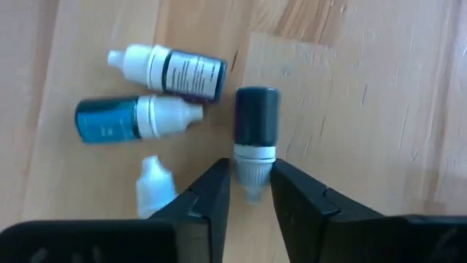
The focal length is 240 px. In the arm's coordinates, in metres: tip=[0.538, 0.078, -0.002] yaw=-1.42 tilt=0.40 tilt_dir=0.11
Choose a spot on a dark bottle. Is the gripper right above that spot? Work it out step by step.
Dark bottle: at (255, 128)
Going straight down, the gripper lands at: (256, 171)
Gap right in the picture ≈ -0.002 m
Gap up in the picture ≈ 0.020 m
Picture right, in the arm's axes = (cos(yaw), sin(yaw)) = (cos(-1.42), sin(-1.42)) = (0.150, -0.989)
Picture up, in the arm's axes = (-sin(yaw), cos(yaw)) = (0.989, 0.150)
Move = gap right * picture right + gap up * picture up = -0.002 * (0.150, -0.989) + 0.020 * (0.989, 0.150) = (0.019, 0.005) m
Target = tip + move = (0.538, 0.078) + (0.019, 0.005) = (0.557, 0.083) m
Length of the move = sqrt(0.019^2 + 0.005^2) = 0.01965 m
Lined up (within 0.02 m)? 0.01965 < 0.02, so yes
